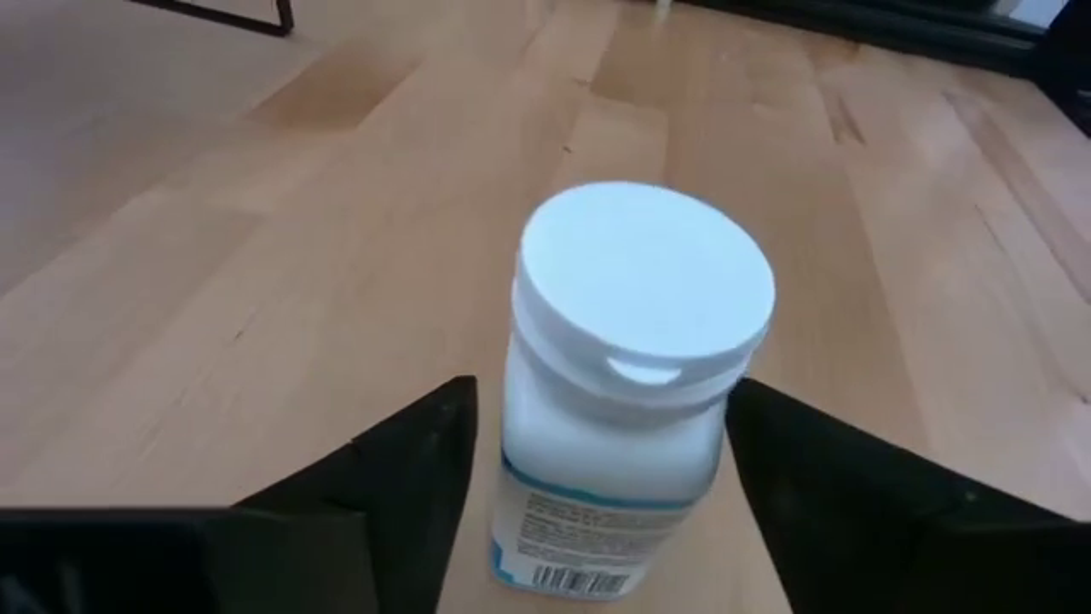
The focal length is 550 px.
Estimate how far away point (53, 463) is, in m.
0.13
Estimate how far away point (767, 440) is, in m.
0.09
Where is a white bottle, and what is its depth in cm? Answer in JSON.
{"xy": [641, 292], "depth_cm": 8.1}
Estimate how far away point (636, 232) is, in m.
0.09
